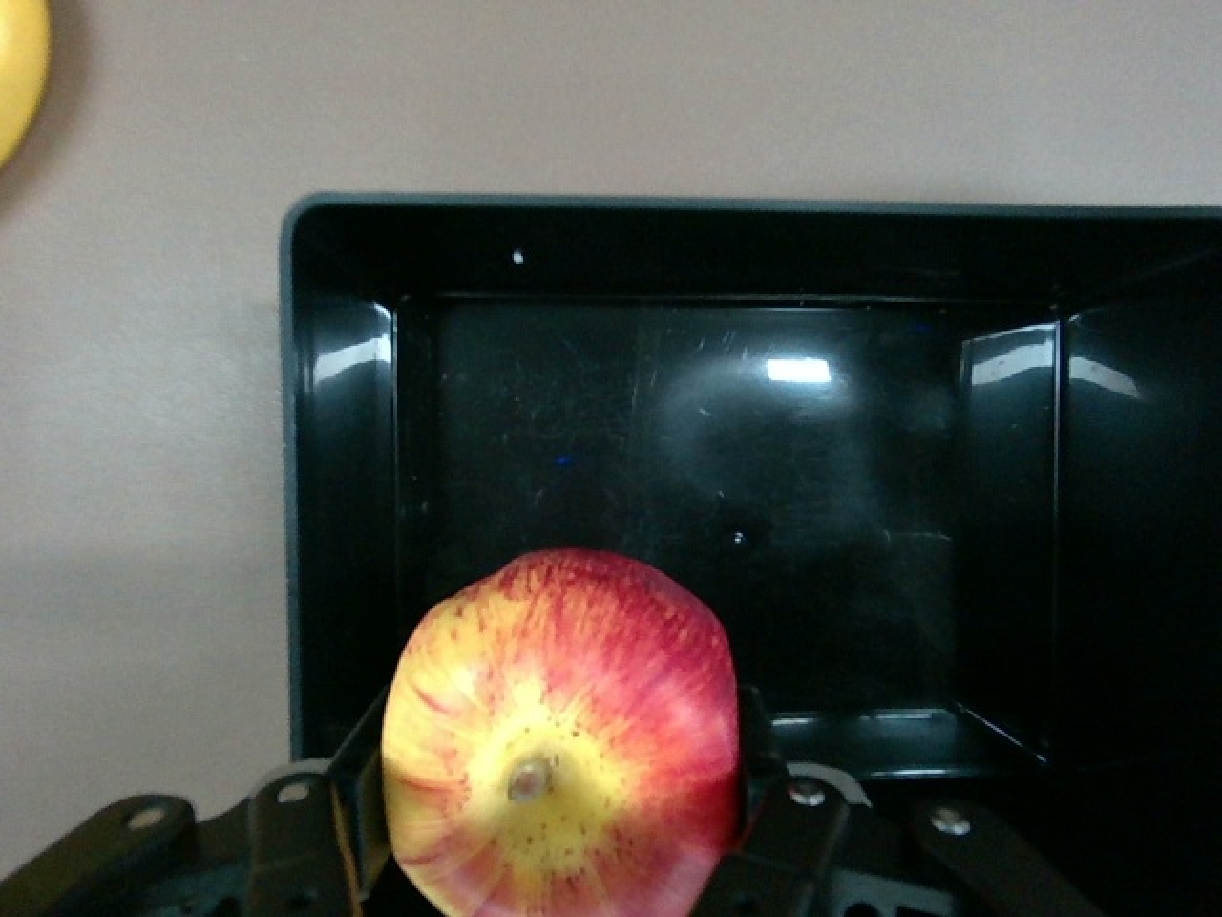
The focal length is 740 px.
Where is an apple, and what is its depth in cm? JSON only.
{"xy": [560, 736], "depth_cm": 12.0}
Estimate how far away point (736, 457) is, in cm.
33.2
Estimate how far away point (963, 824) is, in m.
0.104
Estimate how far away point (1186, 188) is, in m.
0.341
